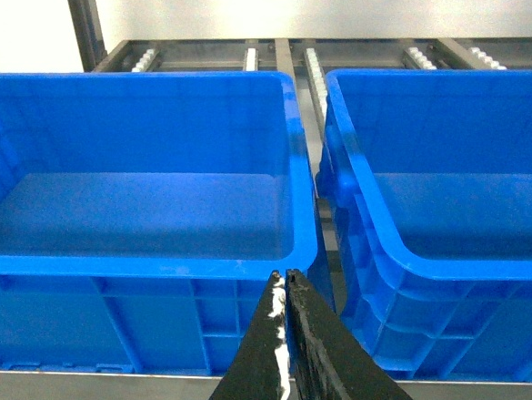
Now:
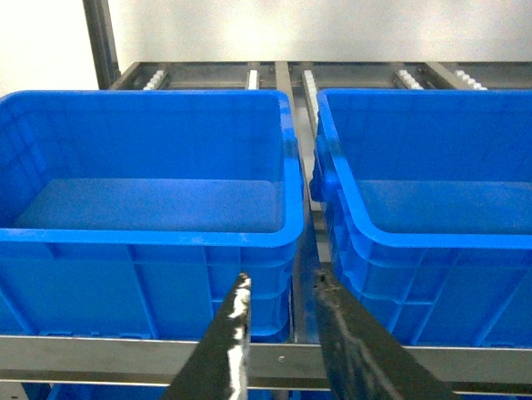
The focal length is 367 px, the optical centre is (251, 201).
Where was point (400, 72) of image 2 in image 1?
[410, 49]
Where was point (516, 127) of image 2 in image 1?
out of view
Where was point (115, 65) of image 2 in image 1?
[100, 43]
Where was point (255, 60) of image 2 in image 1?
[253, 37]
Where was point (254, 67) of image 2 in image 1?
[252, 45]
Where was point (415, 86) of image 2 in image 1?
[427, 65]
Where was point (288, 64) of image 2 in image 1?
[289, 41]
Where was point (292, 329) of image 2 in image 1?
hidden
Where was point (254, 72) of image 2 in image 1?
[252, 50]
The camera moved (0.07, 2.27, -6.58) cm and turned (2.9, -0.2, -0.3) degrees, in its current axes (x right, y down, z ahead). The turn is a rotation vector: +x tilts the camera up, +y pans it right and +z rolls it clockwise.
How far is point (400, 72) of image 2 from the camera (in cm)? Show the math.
Match in image 1: (410, 49)
Lens distortion: small
With the camera's turn undone = (410, 49) rotated by (-2.9, 0.2, 0.3) degrees = (409, 71)
Disparity in x = 409 − 400 = 9 px, too small to triangulate
Depth by eye ≈ 111.4 cm
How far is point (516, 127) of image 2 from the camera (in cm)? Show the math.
Match in image 1: out of view, so can't triangulate
Depth by eye ≈ 55.7 cm
